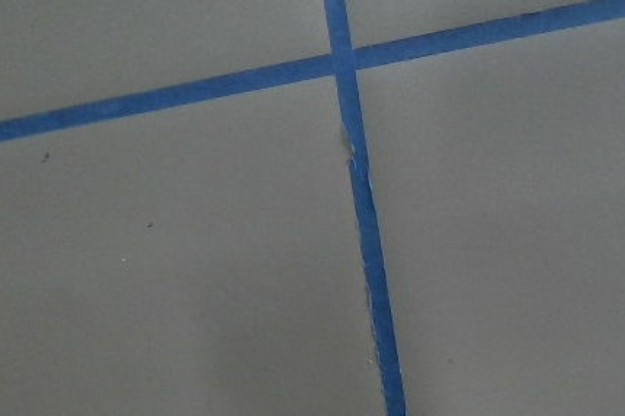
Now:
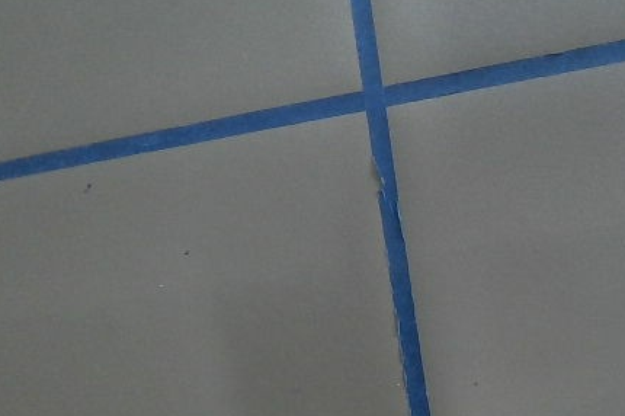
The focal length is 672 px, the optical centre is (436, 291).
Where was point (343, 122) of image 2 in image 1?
[311, 87]
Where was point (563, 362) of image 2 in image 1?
[541, 337]
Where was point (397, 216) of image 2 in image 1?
[368, 185]
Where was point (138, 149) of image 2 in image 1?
[97, 116]
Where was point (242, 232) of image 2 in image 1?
[206, 203]
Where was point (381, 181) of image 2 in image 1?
[351, 148]
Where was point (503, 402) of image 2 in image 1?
[479, 379]
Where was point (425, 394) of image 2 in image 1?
[398, 372]
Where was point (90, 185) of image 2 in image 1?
[48, 155]
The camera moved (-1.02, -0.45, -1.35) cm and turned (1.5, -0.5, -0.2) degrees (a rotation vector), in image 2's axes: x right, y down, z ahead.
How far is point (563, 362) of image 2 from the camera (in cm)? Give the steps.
In image 1: (541, 337)
Lens distortion: small
Corrected for the turn = (541, 337) rotated by (-1.5, 0.5, 0.2) degrees = (547, 355)
Parallax in x = 547 - 563 = -16 px
Pixels from centre = 547 - 436 = 111 px
Depth = (focal length · move right - pixels from centre · move ahead) / parallax = (672 · (-1.02) - 111 · (-1.35)) / (-16) = (-685.44 - (-149.85)) / (-16) = -535.59 / (-16) = 33.5 cm
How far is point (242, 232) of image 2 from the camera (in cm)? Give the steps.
In image 1: (206, 203)
Lens distortion: small
Corrected for the turn = (206, 203) rotated by (-1.5, 0.5, 0.2) degrees = (214, 220)
Parallax in x = 214 - 242 = -28 px
Pixels from centre = 214 - 436 = -222 px
Depth = (focal length · move right - pixels from centre · move ahead) / parallax = (672 · (-1.02) - (-222) · (-1.35)) / (-28) = (-685.44 - 299.7) / (-28) = -985.14 / (-28) = 35.2 cm
